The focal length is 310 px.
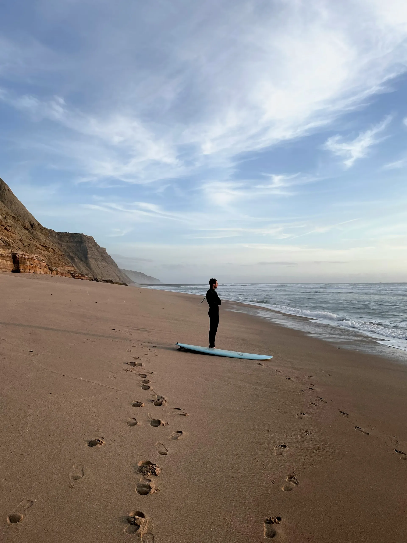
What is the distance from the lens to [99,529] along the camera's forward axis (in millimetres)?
1794

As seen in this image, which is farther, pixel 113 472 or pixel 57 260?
pixel 57 260

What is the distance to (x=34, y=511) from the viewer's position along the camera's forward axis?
6.07 feet

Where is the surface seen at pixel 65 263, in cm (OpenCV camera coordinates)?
(-1365, -79, 3045)

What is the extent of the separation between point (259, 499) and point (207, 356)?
13.0 ft

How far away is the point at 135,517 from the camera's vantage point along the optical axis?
74.8 inches

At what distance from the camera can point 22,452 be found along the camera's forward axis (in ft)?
7.70

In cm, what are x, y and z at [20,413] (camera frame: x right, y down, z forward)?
(-168, 130, 282)

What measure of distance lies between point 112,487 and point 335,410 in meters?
2.99

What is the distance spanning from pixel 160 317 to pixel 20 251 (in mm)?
17016

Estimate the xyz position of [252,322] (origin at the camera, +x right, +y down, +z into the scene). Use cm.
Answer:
(197, 206, 1242)

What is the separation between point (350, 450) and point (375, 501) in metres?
0.72

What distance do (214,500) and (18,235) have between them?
27.5 metres

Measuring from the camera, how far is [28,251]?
79.9 ft

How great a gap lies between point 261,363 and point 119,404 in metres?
3.38

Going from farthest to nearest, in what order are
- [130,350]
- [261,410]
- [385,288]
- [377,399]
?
[385,288], [130,350], [377,399], [261,410]

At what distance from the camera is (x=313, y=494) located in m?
2.33

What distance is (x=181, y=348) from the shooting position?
253 inches

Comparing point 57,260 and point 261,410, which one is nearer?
point 261,410

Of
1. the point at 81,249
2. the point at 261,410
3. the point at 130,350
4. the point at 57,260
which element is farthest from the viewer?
the point at 81,249

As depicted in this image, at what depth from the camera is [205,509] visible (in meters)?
2.06

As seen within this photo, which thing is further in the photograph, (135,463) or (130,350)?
(130,350)

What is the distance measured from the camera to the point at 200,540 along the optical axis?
1.82 meters
